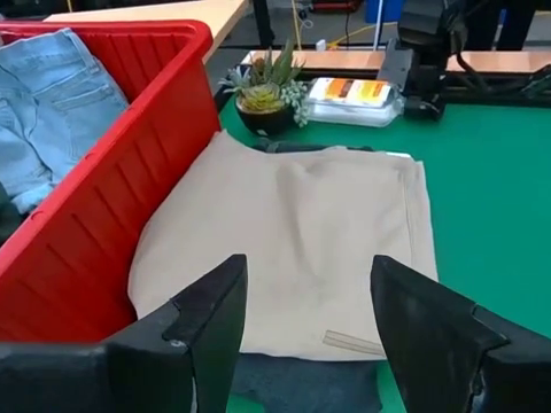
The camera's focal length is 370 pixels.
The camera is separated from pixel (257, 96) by 58 centimetres.
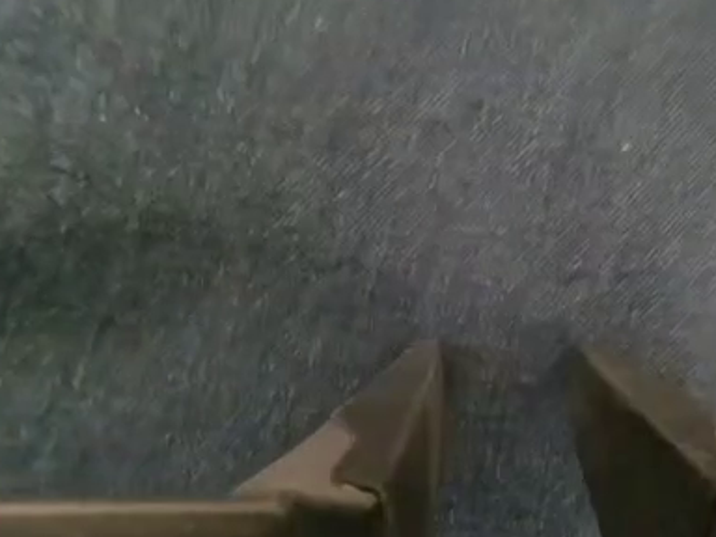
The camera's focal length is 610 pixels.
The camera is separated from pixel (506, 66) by 11 centimetres.
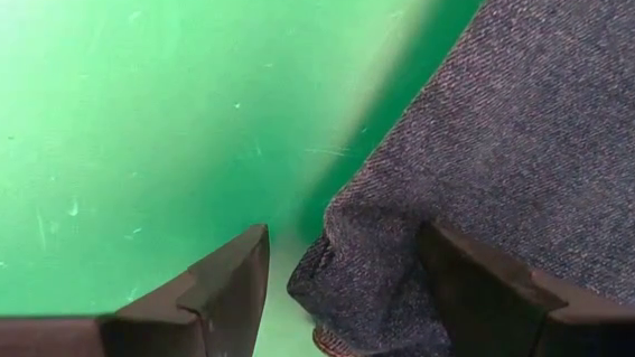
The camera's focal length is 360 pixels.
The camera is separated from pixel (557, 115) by 11 centimetres.
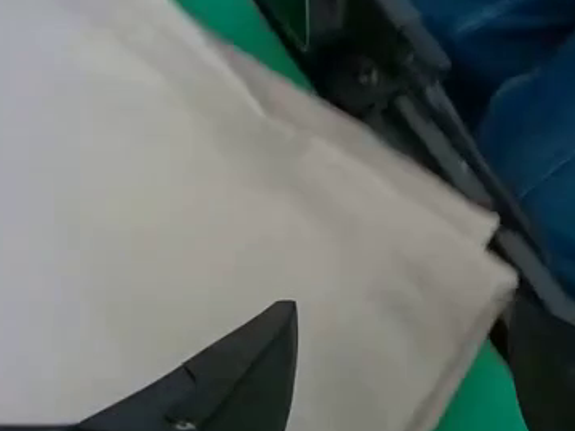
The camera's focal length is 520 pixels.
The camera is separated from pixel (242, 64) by 18 centimetres.
